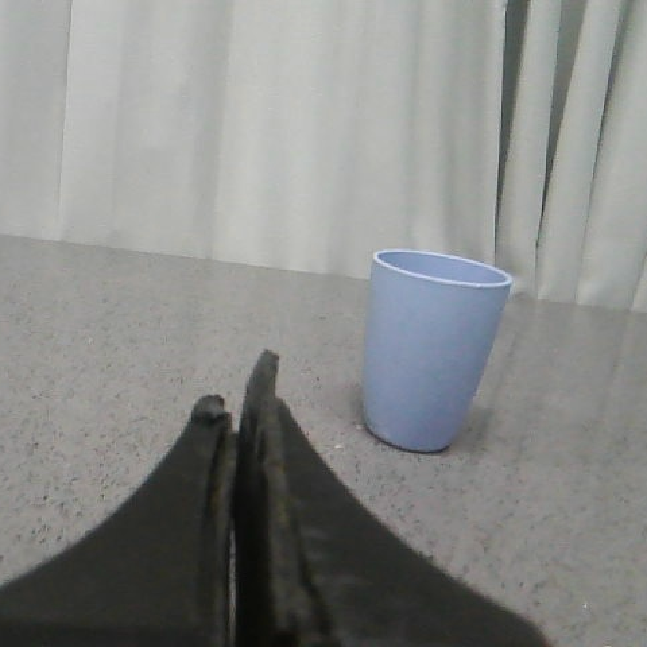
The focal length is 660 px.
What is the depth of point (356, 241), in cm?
79.4
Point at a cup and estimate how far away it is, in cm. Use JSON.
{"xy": [437, 303], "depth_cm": 35.2}
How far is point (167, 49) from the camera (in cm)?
72.4
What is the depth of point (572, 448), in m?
0.421
